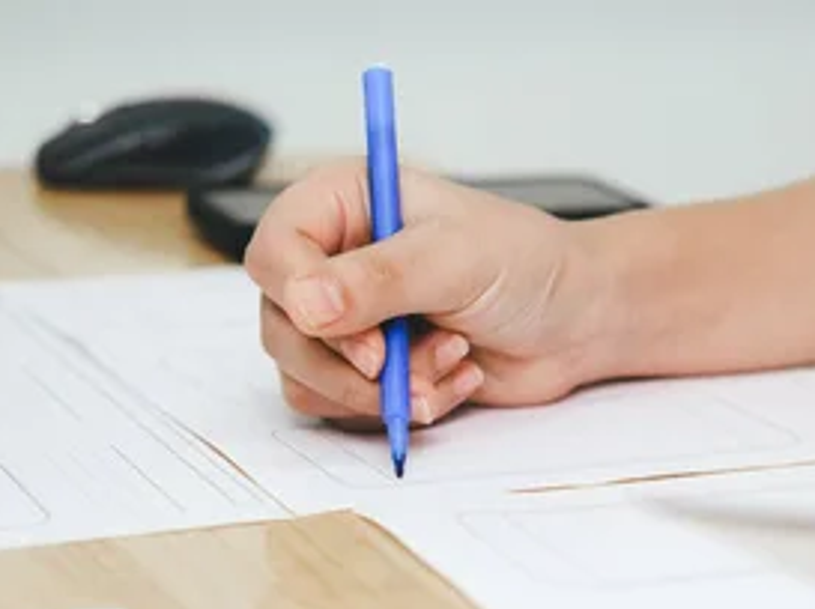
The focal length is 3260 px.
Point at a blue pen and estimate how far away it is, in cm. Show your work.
Location: (380, 231)
Edges: (377, 67), (401, 476)
Size in pixels = √((401 − 377)² + (476 − 67)²) = 410 px
Physical size ≈ 11.9 cm
Distance = focal length × physical size / size in pixels = 3260 × 11.9 / 410 = 94.6 cm
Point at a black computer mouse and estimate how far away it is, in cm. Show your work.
Location: (156, 147)
Edges: (37, 159), (270, 135)
Size in pixels = √((270 − 37)² + (159 − 135)²) = 234 px
Physical size ≈ 10.2 cm
Distance = focal length × physical size / size in pixels = 3260 × 10.2 / 234 = 142.1 cm
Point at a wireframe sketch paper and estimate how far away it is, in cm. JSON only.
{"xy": [467, 449], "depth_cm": 97.0}
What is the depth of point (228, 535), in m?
0.878
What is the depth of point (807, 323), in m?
1.078
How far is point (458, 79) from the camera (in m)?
1.687
